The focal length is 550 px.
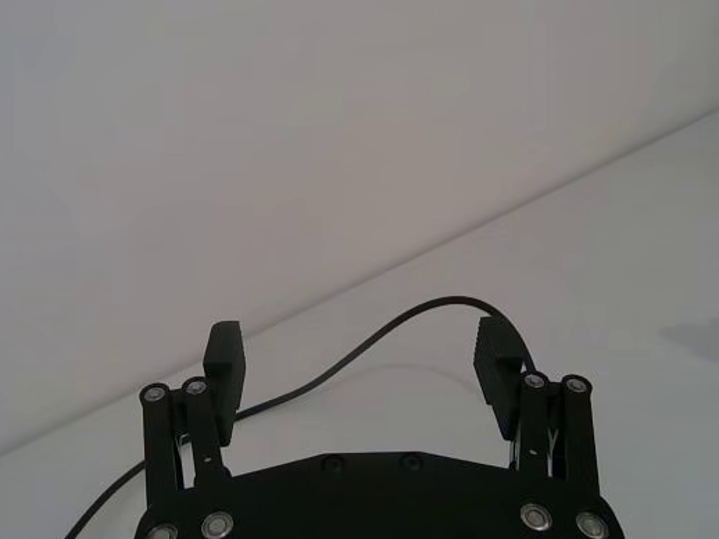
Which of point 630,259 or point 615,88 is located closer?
point 630,259

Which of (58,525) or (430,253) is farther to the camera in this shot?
(430,253)

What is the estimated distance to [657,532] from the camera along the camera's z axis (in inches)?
10.32

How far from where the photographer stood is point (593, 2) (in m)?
0.528

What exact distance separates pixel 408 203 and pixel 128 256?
0.793 ft

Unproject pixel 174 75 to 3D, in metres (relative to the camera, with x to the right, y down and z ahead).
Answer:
(-0.122, -0.128, 0.359)

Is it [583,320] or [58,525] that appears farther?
[583,320]

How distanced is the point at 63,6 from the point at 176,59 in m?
0.070

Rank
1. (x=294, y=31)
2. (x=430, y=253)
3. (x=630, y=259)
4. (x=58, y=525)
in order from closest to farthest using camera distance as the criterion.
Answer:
(x=58, y=525) → (x=294, y=31) → (x=630, y=259) → (x=430, y=253)

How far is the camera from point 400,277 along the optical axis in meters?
0.509

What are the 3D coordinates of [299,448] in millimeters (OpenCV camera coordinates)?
(-39, 115, 348)

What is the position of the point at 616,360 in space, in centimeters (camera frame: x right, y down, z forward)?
(16.8, 5.9, 35.8)

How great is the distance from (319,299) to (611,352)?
0.782ft

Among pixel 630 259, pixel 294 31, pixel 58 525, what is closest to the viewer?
pixel 58 525

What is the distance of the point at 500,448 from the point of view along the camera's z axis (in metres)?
0.327

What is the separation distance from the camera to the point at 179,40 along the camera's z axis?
1.164 ft

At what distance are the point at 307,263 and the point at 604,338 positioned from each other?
233 millimetres

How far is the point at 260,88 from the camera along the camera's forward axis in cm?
39.1

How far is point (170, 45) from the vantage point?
35.3cm

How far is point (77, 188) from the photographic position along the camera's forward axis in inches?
13.72

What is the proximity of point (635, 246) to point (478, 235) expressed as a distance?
142mm

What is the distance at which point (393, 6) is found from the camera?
0.425 metres

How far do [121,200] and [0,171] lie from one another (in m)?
0.071
